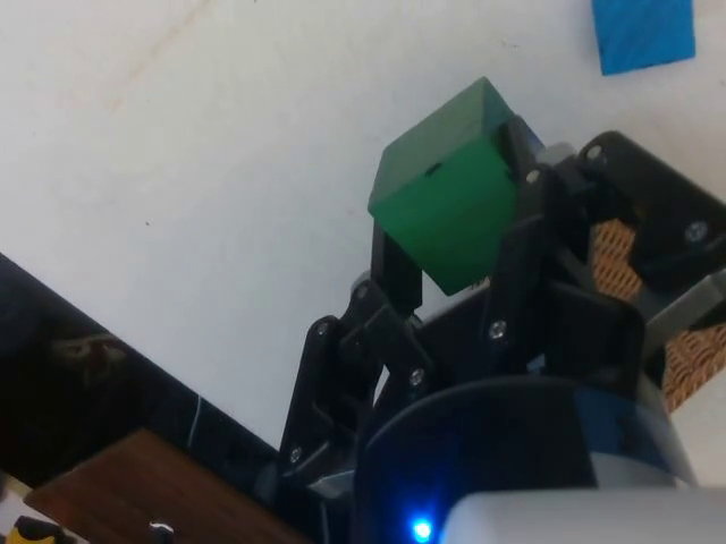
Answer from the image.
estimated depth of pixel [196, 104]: 52.0 centimetres
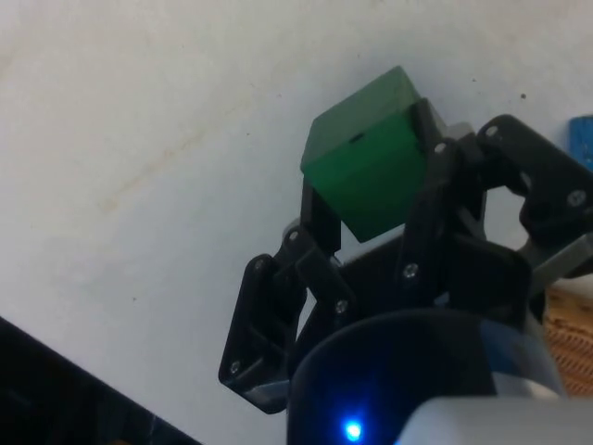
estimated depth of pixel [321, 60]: 35.4 centimetres
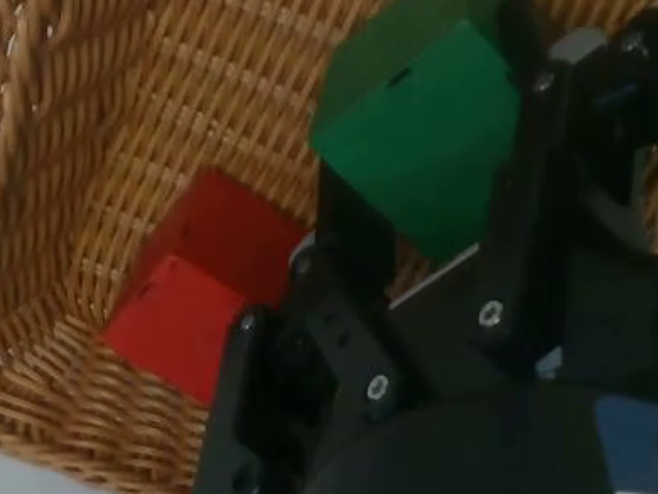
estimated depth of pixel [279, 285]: 31.7 centimetres
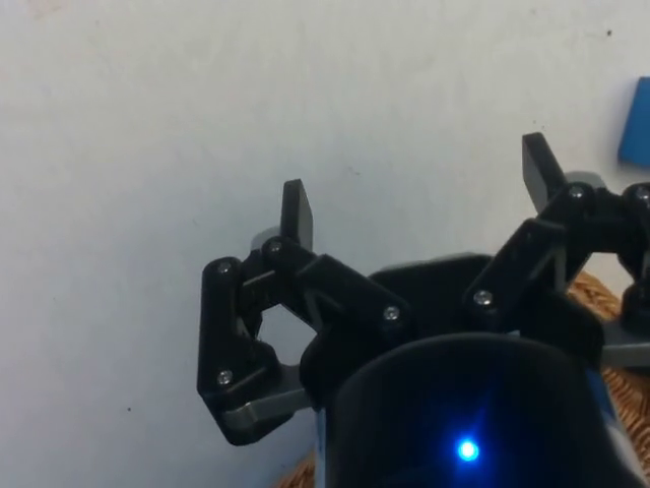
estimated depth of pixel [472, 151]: 38.7 centimetres
